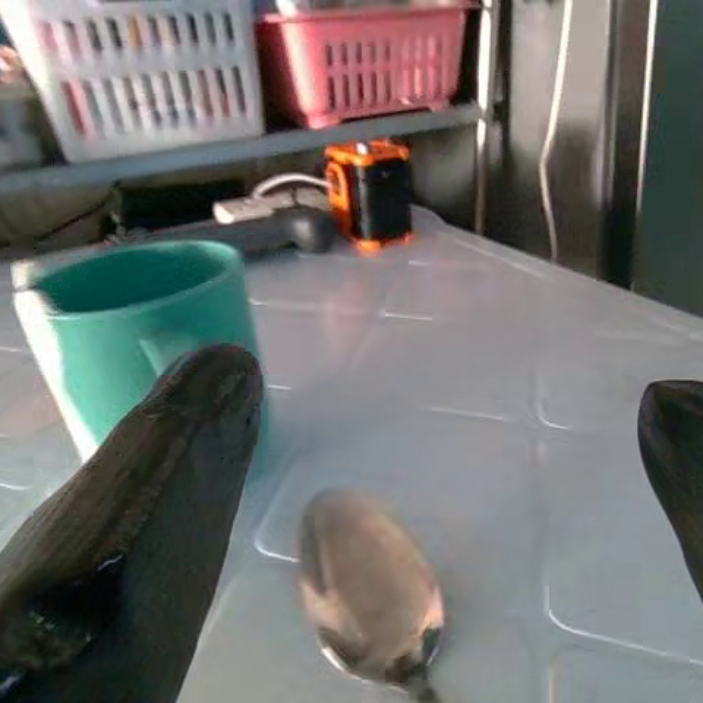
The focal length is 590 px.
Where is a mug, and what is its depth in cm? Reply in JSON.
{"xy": [129, 324], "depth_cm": 19.6}
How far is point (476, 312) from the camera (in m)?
0.409
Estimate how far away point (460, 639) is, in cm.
18.2
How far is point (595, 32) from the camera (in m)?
0.677
